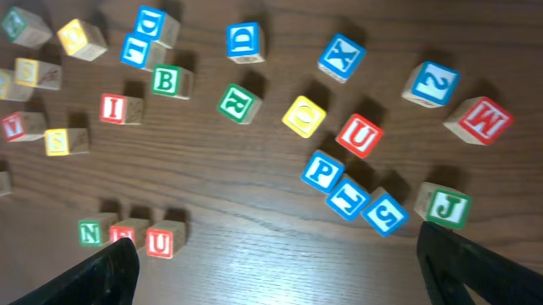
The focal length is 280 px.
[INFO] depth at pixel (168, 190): 32 cm.
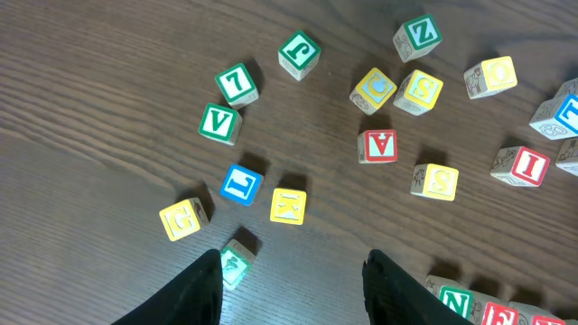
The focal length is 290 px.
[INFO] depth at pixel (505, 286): 29 cm.
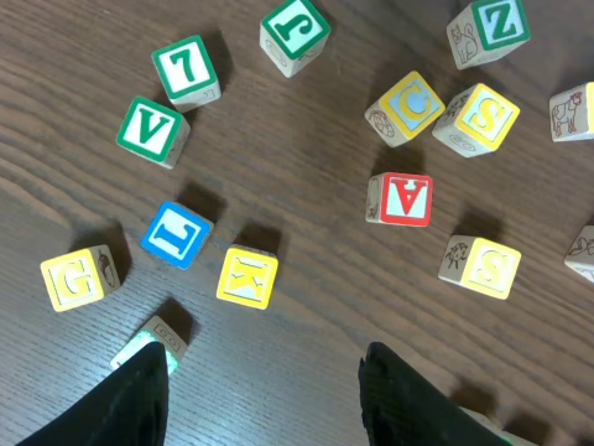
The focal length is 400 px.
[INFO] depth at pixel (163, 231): 22 cm.
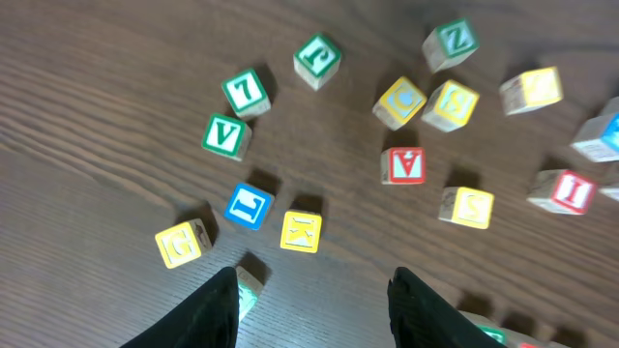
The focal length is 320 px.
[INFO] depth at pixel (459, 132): 29 cm.
